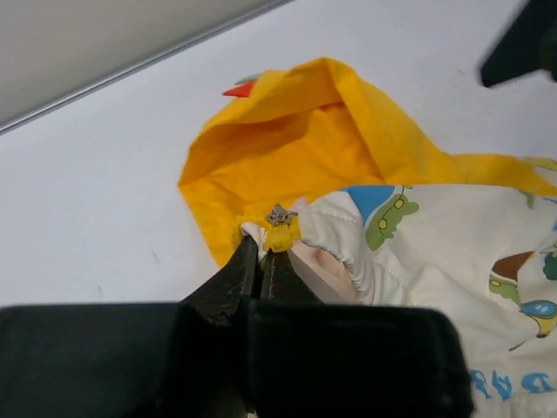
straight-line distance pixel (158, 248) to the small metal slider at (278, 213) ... 0.261 m
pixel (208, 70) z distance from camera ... 0.511 m
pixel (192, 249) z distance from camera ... 0.356 m
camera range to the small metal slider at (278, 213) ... 0.136 m
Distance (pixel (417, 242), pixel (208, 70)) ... 0.424 m
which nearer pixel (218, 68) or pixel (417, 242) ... pixel (417, 242)
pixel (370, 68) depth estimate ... 0.467 m
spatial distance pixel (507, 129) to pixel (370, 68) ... 0.189 m
